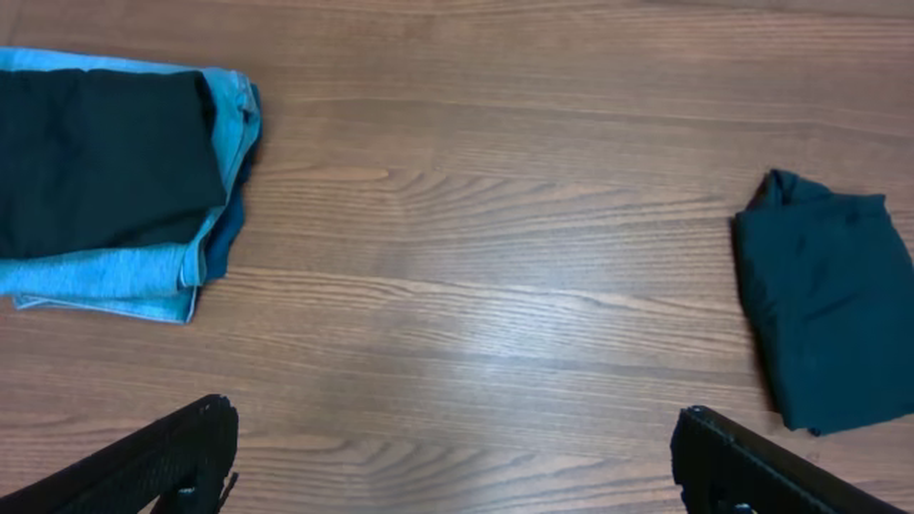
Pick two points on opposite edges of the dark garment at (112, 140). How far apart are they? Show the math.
Actual size ~ 15.5 cm
Endpoints: (112, 72), (112, 246)
Size in the image = 246 - 72 = 174 px
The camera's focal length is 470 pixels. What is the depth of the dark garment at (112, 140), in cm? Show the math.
Distance = focal length * actual size / size in the image = 470 * 15.5 / 174 = 41.9 cm
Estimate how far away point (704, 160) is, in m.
0.53
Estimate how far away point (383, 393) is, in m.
0.46
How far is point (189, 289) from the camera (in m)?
0.46
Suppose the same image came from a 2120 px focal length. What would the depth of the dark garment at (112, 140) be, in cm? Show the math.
Distance = focal length * actual size / size in the image = 2120 * 15.5 / 174 = 188.9 cm
